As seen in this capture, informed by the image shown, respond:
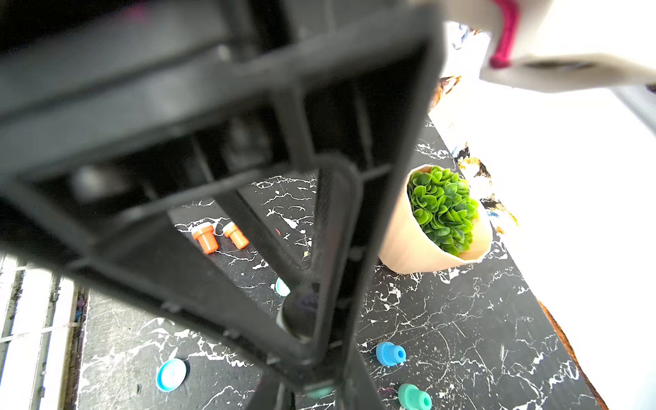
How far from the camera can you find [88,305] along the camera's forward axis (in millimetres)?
244

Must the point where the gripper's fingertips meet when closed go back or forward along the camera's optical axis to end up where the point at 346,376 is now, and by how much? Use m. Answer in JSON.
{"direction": "back", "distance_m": 0.026}

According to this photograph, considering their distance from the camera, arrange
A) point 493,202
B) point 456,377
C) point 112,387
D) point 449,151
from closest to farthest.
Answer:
1. point 112,387
2. point 456,377
3. point 493,202
4. point 449,151

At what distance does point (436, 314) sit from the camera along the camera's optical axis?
1.203ft

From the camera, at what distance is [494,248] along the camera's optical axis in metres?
0.47

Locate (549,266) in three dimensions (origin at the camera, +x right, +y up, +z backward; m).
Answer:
(0.457, -0.108, -0.451)

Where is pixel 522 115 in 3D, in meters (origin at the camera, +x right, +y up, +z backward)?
(0.419, 0.176, -0.470)

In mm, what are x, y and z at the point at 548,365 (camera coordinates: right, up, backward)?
(395, -252, -392)

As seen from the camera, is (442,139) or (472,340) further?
(442,139)

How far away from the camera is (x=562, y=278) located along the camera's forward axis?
43.6cm

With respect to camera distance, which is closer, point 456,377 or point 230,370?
point 230,370

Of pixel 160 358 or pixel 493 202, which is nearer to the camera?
pixel 160 358

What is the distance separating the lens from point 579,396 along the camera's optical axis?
0.39 m

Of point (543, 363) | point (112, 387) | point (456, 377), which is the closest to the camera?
point (112, 387)

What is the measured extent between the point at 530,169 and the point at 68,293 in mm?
748

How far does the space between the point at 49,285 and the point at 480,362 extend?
1.856 feet

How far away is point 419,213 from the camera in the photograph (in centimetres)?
30.6

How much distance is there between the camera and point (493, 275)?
1.445 feet

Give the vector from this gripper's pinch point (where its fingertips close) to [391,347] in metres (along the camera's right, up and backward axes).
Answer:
(0.093, -0.117, -0.198)

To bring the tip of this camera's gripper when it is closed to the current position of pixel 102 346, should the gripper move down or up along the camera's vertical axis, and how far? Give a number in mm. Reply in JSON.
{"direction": "down", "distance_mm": 81}

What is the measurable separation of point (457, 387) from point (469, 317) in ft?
0.34

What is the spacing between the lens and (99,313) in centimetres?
24.2

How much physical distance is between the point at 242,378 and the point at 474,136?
0.65 m

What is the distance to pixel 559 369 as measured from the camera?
0.40 m

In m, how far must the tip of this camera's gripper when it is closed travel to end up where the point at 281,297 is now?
0.22

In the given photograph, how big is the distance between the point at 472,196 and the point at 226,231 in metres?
0.35

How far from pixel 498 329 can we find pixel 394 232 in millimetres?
271
